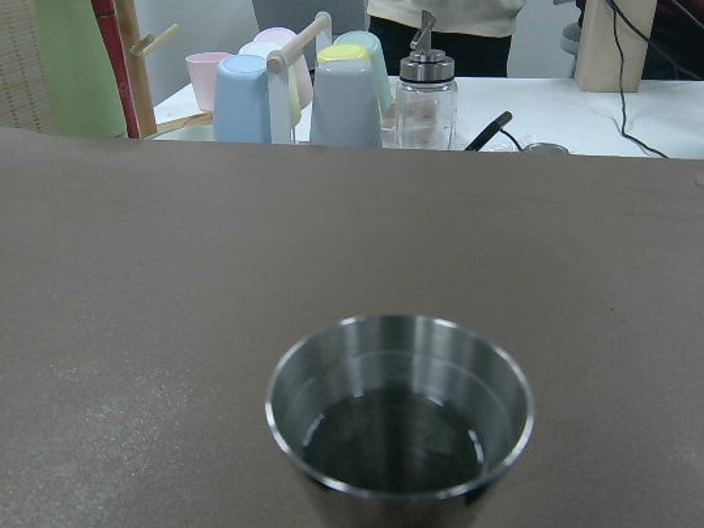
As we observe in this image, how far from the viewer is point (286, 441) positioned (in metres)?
0.109

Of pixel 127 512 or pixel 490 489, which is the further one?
pixel 127 512

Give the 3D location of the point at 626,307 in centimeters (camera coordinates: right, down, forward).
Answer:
(14.7, 2.3, 32.9)

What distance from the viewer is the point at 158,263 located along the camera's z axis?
378 mm

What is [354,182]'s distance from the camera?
480mm

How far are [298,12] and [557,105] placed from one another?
1274 mm

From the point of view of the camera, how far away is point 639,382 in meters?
0.279

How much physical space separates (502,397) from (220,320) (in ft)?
0.765

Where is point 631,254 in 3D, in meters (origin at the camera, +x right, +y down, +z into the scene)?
(0.172, -0.006, 0.377)

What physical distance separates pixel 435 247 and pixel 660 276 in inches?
5.16

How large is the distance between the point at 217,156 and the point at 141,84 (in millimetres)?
335

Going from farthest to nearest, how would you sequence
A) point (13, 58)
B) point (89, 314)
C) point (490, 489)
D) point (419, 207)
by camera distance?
point (13, 58) > point (419, 207) > point (89, 314) > point (490, 489)

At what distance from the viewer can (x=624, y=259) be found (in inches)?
14.68

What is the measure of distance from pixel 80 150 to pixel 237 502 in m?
0.430

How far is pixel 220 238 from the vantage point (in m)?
0.405

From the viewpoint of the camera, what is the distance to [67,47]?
1.922 feet

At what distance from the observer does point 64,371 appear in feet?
0.956

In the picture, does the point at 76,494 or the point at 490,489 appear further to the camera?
the point at 76,494

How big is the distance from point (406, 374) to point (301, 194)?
1.134 feet

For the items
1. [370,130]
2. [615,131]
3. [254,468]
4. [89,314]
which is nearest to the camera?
[254,468]

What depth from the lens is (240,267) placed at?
37.1cm

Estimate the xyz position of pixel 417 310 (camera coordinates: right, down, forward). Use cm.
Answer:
(3.5, 2.5, 33.1)

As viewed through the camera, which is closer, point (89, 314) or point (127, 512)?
point (127, 512)
